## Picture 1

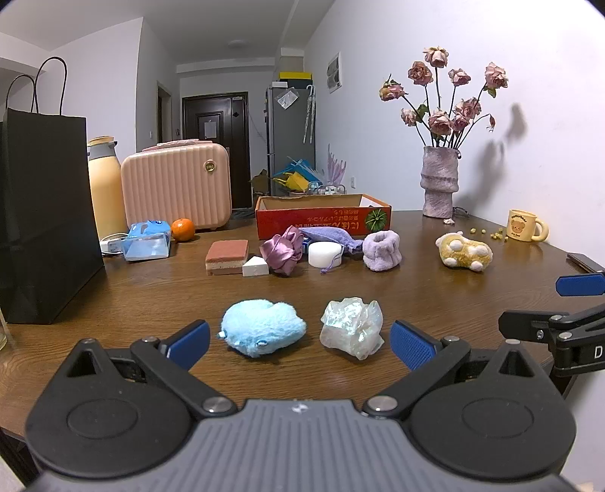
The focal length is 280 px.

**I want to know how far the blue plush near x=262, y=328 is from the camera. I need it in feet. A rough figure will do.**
1 foot

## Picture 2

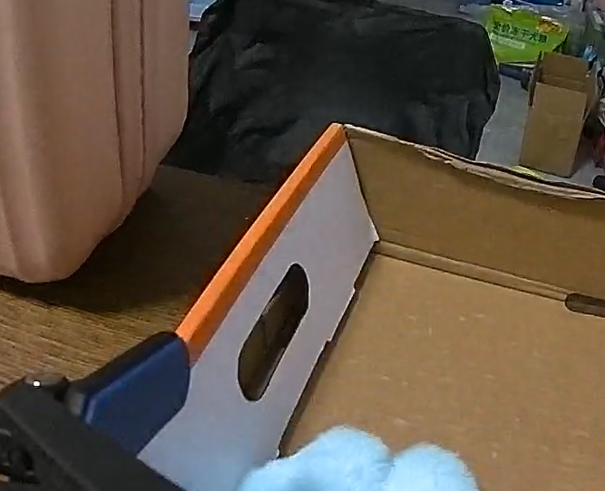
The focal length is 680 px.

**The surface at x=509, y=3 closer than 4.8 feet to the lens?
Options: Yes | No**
No

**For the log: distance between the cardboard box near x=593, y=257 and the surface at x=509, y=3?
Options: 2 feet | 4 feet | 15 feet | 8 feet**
8 feet

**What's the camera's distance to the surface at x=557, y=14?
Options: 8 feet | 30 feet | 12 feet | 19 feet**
8 feet

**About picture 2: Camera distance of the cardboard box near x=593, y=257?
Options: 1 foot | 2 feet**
1 foot

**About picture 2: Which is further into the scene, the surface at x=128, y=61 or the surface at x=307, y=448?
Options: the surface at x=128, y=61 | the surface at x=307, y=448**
the surface at x=128, y=61

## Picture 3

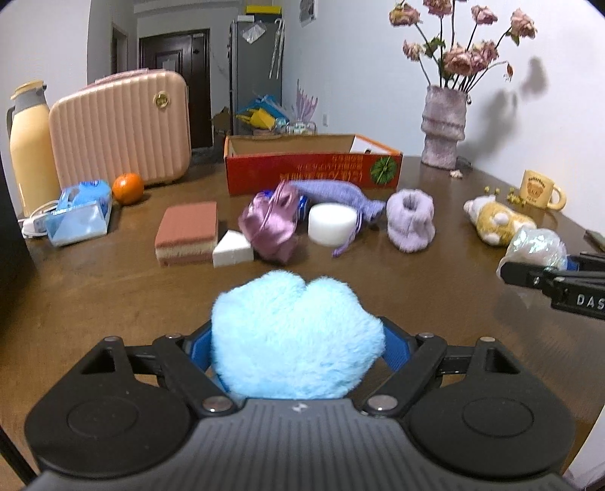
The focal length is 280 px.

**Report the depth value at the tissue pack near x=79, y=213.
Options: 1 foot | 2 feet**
1 foot

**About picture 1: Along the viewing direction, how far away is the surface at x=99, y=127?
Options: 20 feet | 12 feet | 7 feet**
7 feet

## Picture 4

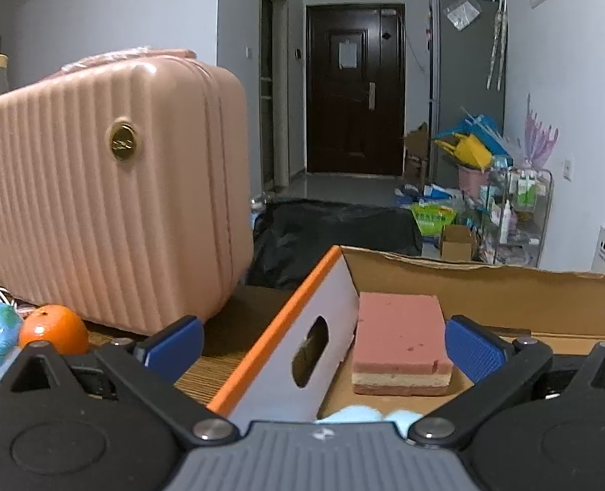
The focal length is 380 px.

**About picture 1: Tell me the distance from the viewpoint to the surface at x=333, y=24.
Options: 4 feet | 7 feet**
7 feet

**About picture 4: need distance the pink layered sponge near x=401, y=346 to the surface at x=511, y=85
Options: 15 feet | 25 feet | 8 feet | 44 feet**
8 feet

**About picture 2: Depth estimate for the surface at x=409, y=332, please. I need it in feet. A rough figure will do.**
1 foot

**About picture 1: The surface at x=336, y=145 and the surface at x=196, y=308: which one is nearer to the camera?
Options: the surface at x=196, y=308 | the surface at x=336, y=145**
the surface at x=196, y=308

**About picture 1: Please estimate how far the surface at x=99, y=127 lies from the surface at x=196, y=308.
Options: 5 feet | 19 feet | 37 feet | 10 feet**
10 feet

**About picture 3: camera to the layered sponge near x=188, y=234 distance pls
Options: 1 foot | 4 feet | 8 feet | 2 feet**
1 foot

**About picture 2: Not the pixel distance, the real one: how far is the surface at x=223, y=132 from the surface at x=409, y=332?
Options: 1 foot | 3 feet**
3 feet

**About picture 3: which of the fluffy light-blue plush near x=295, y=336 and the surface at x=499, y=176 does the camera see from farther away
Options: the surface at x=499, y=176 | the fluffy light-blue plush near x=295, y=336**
the surface at x=499, y=176

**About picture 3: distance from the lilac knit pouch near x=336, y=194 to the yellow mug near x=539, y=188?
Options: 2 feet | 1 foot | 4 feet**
2 feet

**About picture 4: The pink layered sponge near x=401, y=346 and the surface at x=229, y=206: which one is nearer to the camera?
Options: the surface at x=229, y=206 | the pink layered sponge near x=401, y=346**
the pink layered sponge near x=401, y=346

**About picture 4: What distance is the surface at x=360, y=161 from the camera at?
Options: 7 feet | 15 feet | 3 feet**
15 feet

